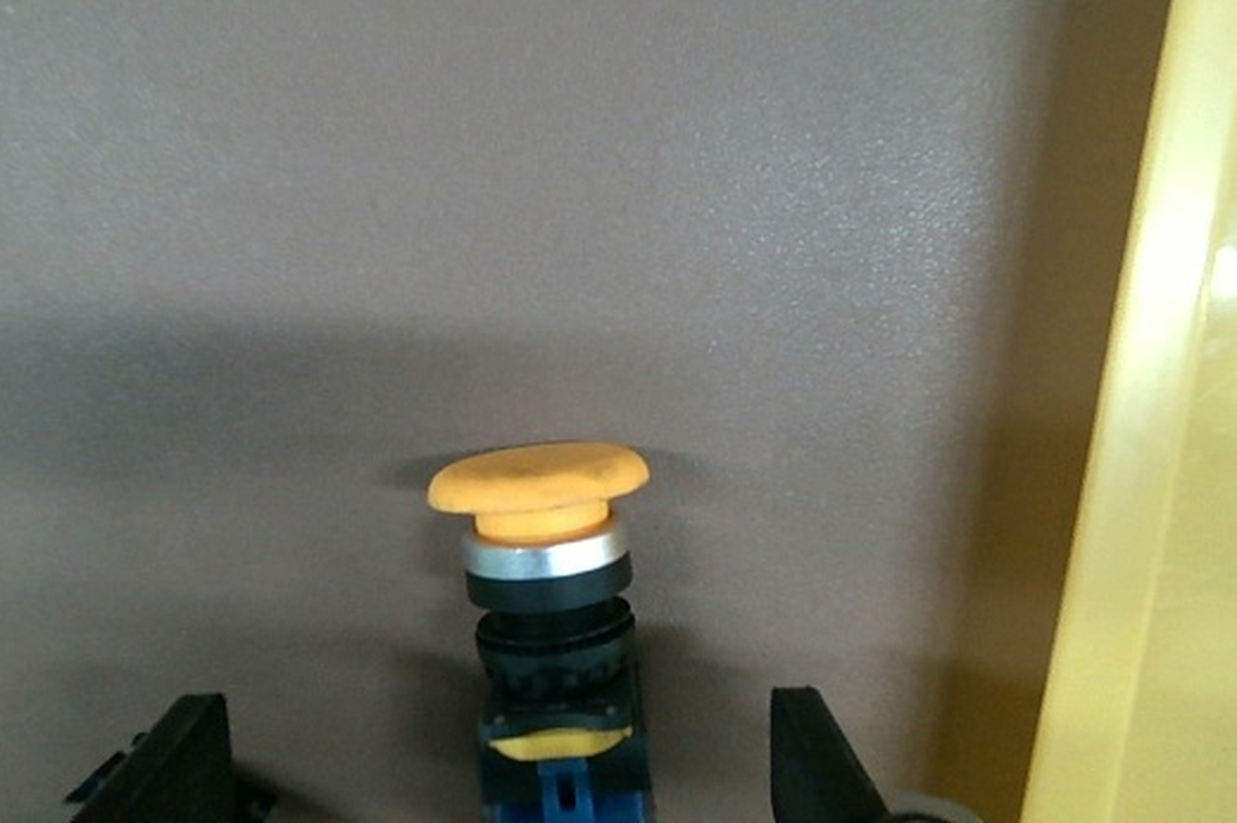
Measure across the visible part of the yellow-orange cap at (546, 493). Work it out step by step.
True size ≈ 3.3 cm
Edges: (429, 493), (626, 493)
Size in the image = 626 - 429 = 197 px
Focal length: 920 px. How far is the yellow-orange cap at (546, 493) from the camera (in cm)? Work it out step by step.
Distance = focal length · true size / size in the image = 920 · 3.3 / 197 = 15.4 cm
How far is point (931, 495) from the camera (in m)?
0.177
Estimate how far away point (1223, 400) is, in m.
0.174
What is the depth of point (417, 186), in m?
0.177
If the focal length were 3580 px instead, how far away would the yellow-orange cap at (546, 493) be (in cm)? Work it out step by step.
Distance = focal length · true size / size in the image = 3580 · 3.3 / 197 = 60.0 cm
